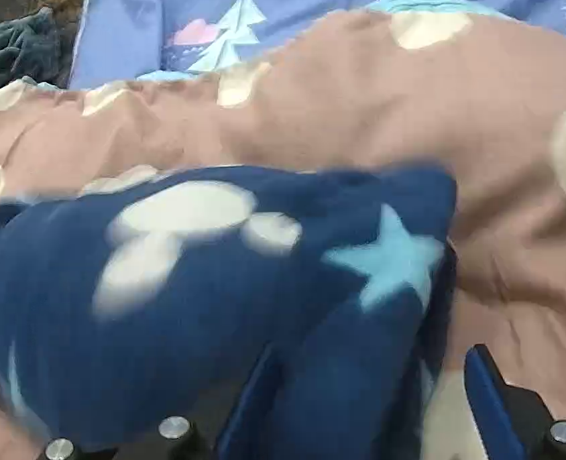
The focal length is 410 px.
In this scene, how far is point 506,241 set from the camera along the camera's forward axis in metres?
0.191

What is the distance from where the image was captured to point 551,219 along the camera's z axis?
178 millimetres

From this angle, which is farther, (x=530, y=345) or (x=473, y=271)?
(x=473, y=271)

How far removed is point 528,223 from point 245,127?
0.227m

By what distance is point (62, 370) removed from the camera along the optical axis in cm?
11.6

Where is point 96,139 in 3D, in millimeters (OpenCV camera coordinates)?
(-190, -90, 380)

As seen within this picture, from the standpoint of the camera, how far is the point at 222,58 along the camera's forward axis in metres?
0.535

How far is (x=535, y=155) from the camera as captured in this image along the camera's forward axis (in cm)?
18.9

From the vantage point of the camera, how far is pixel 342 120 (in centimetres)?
26.5

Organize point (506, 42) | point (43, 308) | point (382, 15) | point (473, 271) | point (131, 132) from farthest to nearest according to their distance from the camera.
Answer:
point (131, 132) → point (382, 15) → point (506, 42) → point (473, 271) → point (43, 308)

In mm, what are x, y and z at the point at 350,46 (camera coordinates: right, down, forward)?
(45, -138, 287)

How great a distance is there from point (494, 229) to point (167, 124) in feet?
1.010

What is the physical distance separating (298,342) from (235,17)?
56.5 cm

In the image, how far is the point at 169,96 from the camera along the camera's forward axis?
1.342 ft

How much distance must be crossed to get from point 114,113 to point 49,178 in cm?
9.6

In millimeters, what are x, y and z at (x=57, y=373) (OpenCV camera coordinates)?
(-77, 45, 117)

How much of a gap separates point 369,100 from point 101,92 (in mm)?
331

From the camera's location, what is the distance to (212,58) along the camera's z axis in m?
0.540

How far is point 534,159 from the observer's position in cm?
18.8

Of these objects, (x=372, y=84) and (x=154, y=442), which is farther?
(x=372, y=84)

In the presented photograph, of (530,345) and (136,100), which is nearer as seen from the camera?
(530,345)

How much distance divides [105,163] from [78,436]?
0.298 meters

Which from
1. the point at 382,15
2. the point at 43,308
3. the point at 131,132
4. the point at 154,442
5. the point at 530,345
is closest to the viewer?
the point at 154,442
